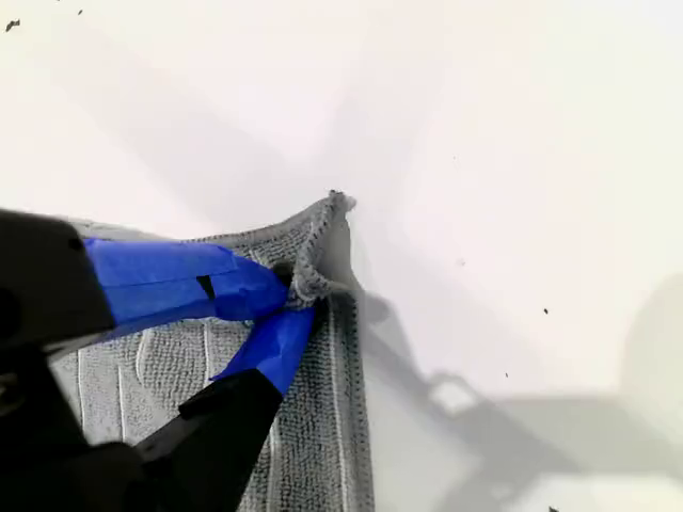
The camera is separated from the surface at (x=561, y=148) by 0.118 m.
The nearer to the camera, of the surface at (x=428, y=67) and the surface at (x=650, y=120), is the surface at (x=650, y=120).
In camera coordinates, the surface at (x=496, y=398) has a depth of 0.126 m.
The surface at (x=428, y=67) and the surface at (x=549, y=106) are 0.034 m apart.
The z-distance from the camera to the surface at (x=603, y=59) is 0.113 m.
